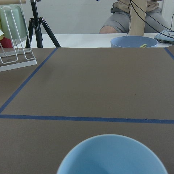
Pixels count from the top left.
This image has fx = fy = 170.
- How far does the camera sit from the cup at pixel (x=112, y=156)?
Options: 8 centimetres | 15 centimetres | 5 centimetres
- 15 centimetres
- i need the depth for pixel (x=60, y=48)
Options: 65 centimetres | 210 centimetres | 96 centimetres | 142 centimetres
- 65 centimetres
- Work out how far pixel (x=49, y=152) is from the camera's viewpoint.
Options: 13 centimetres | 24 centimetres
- 24 centimetres
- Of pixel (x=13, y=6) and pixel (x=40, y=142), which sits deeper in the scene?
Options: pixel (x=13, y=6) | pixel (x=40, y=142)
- pixel (x=13, y=6)
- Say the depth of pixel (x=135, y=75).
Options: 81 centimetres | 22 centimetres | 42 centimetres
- 42 centimetres
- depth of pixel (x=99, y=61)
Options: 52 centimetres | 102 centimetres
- 52 centimetres
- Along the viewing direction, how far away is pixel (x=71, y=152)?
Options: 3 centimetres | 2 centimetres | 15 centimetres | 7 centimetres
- 15 centimetres
